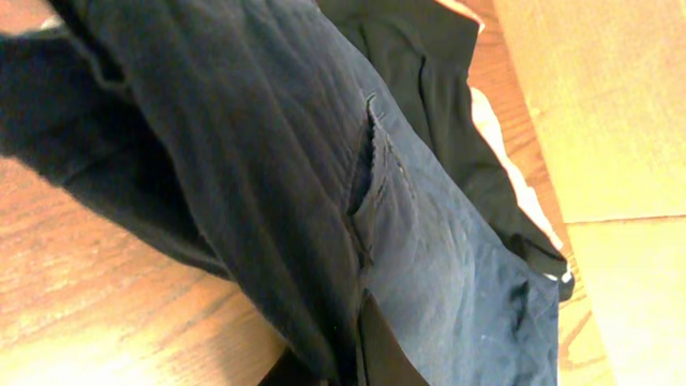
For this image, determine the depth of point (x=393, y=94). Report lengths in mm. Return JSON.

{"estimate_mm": 336}

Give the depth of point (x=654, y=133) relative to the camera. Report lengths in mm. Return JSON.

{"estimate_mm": 363}

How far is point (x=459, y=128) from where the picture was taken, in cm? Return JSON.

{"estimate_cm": 36.5}

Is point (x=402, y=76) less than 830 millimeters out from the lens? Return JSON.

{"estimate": true}

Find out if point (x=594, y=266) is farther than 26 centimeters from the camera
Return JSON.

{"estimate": true}

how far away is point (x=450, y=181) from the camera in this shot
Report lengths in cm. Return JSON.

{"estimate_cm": 33.9}

